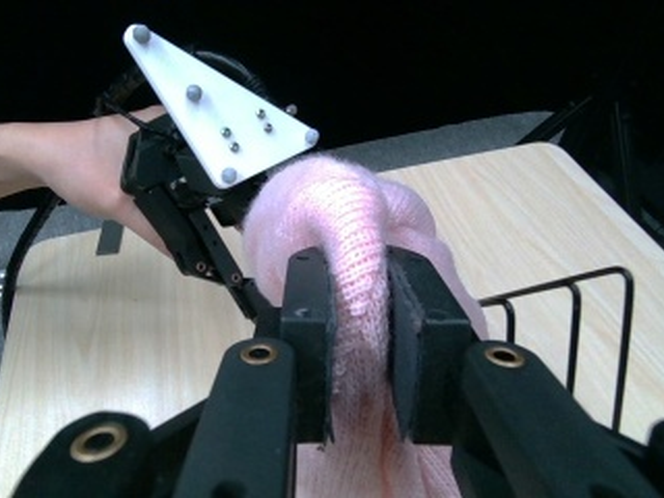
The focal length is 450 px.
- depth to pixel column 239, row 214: 26.3 cm
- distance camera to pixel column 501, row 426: 5.7 cm
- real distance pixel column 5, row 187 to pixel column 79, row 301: 15.2 cm
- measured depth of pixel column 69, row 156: 25.3 cm
